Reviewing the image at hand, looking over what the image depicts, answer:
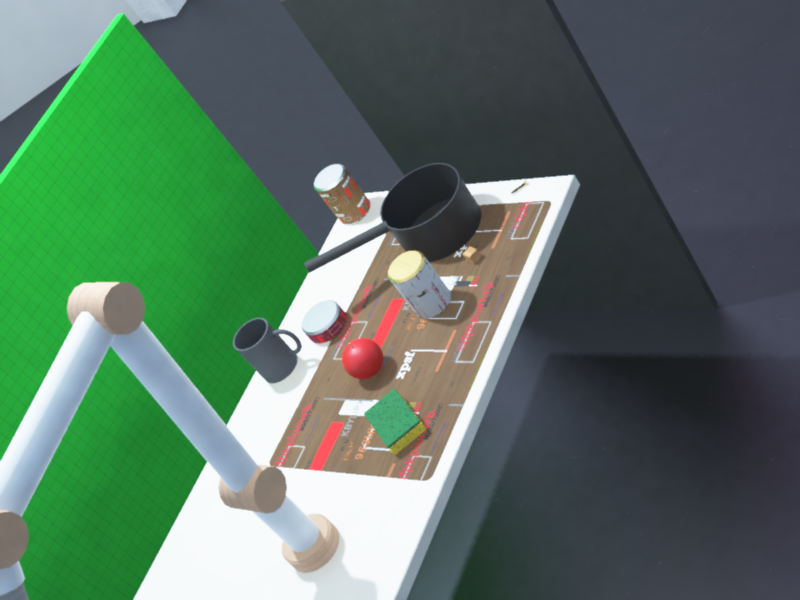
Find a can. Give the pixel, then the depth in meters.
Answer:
(324, 321), 2.419 meters

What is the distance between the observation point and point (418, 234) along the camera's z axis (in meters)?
2.375

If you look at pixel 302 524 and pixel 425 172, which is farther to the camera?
pixel 425 172

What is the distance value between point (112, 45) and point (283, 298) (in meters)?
0.685

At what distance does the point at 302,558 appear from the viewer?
2048mm

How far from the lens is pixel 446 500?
6.742 ft

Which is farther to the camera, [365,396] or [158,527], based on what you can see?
[158,527]

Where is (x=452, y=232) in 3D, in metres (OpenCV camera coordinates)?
(0.097, -0.125, 2.385)

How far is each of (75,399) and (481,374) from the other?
731mm

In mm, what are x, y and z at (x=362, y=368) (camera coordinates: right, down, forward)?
(-66, 120, 2260)

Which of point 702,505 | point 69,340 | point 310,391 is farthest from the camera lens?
point 702,505

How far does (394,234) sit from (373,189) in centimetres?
141.8

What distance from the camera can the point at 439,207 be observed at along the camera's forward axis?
2521 mm

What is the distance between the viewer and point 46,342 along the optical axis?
2384 millimetres

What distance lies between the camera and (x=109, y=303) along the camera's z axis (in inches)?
67.88

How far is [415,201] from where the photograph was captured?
2.518 meters

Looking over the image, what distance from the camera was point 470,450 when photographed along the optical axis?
9.616 feet

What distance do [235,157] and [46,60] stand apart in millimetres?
3084
